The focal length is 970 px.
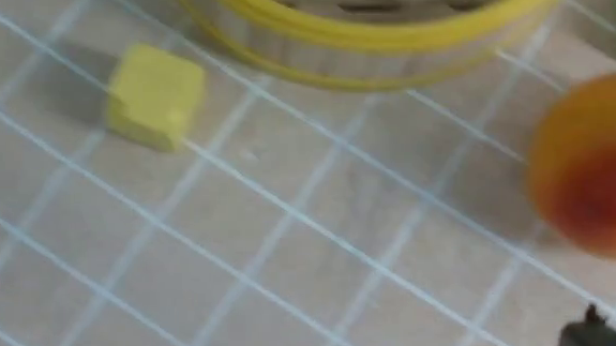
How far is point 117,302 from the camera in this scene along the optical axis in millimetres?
433

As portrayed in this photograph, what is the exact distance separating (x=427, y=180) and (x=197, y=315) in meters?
0.12

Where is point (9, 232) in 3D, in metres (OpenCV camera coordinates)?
(-0.138, 0.028, 0.439)

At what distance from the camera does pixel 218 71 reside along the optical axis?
464mm

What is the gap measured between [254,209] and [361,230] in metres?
0.05

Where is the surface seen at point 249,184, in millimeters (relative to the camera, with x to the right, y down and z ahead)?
(-27, 5, 449)

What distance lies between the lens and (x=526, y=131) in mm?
461

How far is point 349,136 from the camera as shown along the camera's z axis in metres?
0.46

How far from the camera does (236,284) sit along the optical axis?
439mm

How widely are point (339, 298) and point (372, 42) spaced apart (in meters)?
0.12

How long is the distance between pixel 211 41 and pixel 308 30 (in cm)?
8.1

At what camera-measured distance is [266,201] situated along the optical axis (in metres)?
0.45

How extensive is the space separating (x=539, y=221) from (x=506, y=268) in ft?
0.09

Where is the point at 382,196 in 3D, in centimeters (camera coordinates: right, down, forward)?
(3.4, 1.1, 45.2)

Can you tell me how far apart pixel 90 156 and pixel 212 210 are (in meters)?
0.06

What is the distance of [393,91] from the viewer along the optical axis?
46.2 cm

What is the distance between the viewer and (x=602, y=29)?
1.569ft

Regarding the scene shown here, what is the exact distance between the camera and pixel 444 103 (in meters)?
0.46
